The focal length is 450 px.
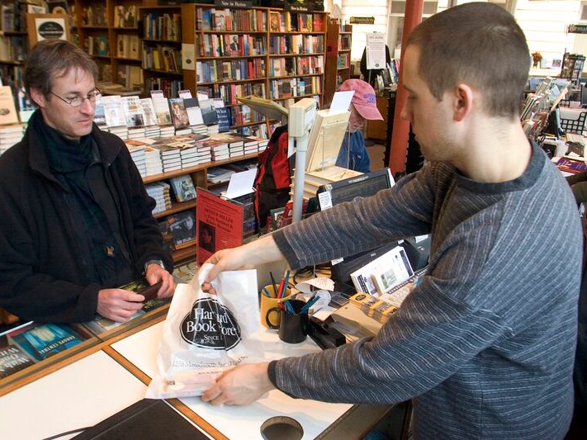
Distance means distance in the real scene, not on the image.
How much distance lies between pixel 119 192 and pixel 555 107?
15.7ft

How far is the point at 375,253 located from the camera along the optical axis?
1.62m

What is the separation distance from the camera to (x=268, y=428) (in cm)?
98

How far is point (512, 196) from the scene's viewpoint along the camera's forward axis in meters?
0.78

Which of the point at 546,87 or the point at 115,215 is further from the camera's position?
the point at 546,87

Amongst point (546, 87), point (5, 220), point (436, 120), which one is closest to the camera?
point (436, 120)

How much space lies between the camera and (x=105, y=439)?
0.89 metres

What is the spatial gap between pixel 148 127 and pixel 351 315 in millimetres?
2787

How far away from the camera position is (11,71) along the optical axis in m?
6.19

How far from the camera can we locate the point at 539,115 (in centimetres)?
430

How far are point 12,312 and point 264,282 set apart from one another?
31.7 inches

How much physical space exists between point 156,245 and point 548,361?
146 centimetres

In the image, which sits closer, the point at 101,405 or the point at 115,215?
the point at 101,405

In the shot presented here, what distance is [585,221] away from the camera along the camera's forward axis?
355 centimetres

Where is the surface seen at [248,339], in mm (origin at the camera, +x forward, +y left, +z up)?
(1115, 110, -295)

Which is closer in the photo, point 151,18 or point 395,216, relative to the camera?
point 395,216

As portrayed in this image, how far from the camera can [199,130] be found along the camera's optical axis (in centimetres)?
389

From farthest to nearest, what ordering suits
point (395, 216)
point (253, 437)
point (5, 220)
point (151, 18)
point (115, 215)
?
point (151, 18)
point (115, 215)
point (5, 220)
point (395, 216)
point (253, 437)

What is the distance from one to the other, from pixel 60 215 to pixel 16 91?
6.27 ft

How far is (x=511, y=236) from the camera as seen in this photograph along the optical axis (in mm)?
744

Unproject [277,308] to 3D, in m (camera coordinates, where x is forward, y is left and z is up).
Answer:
(1.28, 0.04, -0.25)

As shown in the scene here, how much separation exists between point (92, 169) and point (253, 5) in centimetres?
482

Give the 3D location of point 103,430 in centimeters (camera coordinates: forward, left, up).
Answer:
(92, 38, -42)
